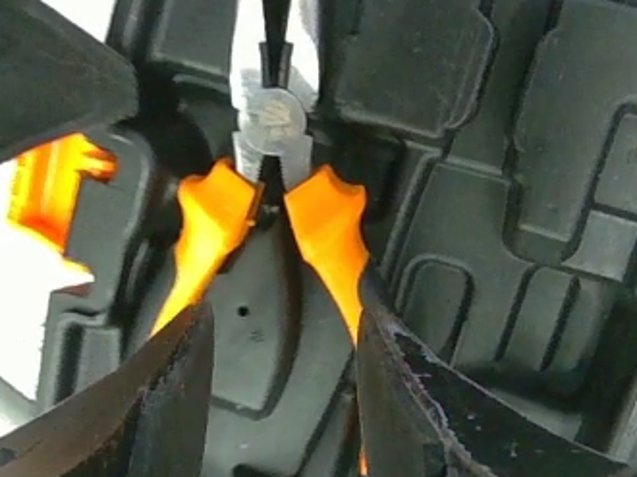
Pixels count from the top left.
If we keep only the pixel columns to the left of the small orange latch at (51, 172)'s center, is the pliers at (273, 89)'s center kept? no
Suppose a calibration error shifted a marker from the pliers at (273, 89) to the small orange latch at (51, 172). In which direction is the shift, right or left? left
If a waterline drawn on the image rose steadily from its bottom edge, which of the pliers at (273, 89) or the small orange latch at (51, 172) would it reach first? the small orange latch
